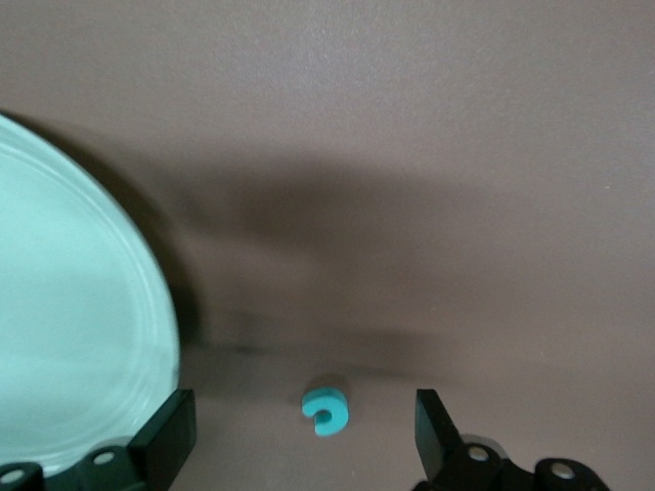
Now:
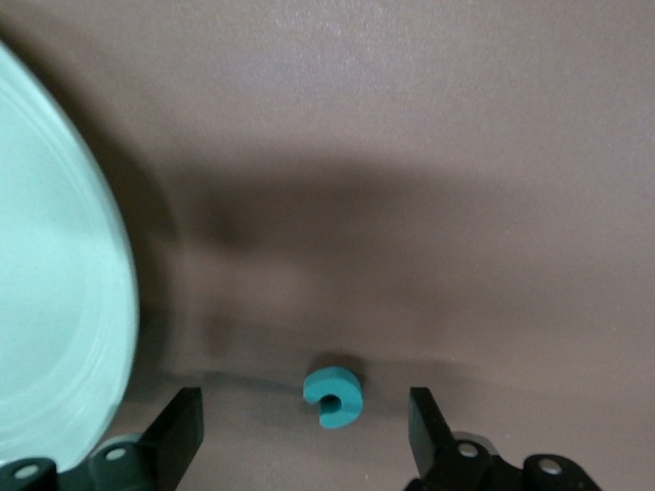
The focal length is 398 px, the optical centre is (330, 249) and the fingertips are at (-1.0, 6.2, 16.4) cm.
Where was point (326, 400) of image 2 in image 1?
[320, 413]
